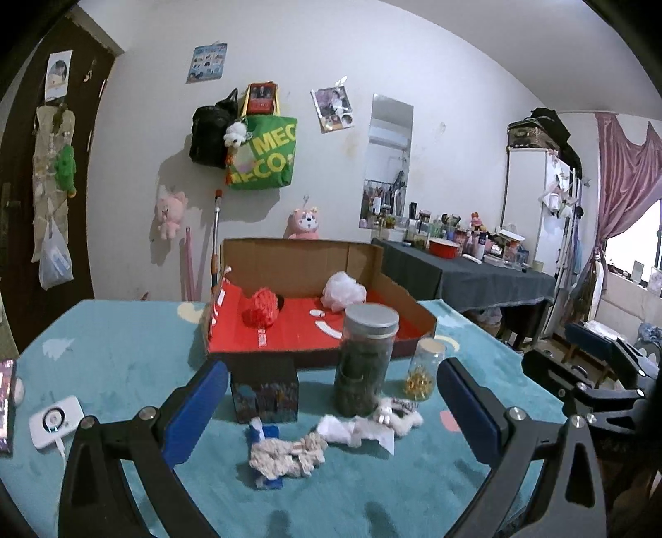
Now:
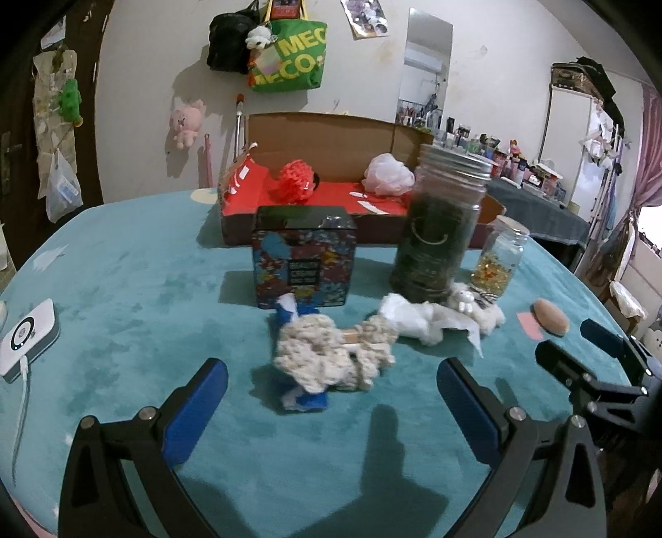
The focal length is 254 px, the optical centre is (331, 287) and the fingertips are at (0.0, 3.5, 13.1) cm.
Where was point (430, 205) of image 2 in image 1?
[350, 356]
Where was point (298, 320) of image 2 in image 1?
[262, 440]
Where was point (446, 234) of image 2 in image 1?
[362, 375]
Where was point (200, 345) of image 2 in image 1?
[202, 448]
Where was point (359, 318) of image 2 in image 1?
[305, 431]
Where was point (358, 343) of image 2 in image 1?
[301, 450]
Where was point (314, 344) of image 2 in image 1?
[271, 454]
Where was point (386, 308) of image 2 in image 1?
[321, 427]
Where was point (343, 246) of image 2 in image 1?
[289, 390]
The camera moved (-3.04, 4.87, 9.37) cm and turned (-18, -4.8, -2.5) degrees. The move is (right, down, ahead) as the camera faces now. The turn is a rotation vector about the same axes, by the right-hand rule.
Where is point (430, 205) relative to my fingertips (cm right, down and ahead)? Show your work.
Match in image 1: (350, 356)
Lens distortion: too large to triangulate
Depth: about 16.4 cm
Right of the camera: about 7.0 cm
Down from the camera: about -5.8 cm
Offset = (right, down, depth) - fingertips = (7.0, -5.8, 16.4) - (0.0, 3.5, 13.1) = (7.0, -9.3, 3.3) cm
Would the fingertips close on that exact spot? no
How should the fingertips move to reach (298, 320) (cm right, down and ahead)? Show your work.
Match in image 1: (262, 440)
Lens distortion: too large to triangulate
Depth: about 11.6 cm
Right of the camera = (x - centre x) * depth / focal length = (298 - 331) * 11.6 / 254 = -1.5 cm
Down from the camera = (y - centre y) * depth / focal length = (320 - 287) * 11.6 / 254 = 1.5 cm
Offset = (right, down, depth) - fingertips = (-1.5, 1.5, 11.6) - (0.0, 3.5, 13.1) = (-1.5, -2.0, -1.5) cm
Would the fingertips close on that exact spot? no
